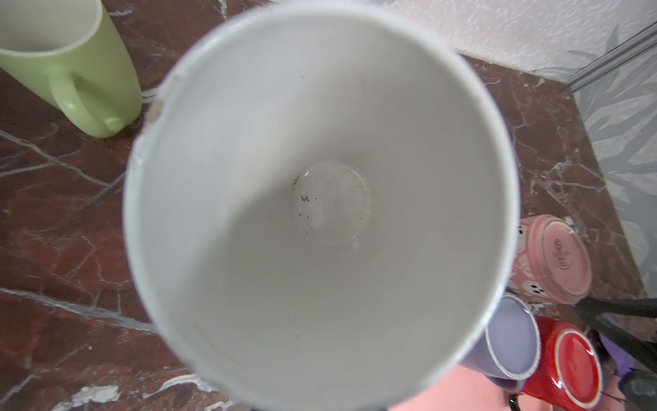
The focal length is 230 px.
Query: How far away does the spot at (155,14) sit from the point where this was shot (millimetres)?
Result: 297 millimetres
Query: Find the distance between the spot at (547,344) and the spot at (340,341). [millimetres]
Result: 312 millimetres
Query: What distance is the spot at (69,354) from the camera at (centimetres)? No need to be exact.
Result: 20 centimetres
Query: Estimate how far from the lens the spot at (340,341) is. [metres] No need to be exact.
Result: 0.07 metres
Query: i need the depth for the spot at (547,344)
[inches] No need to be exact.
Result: 10 inches
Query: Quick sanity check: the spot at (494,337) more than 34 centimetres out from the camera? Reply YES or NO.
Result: NO
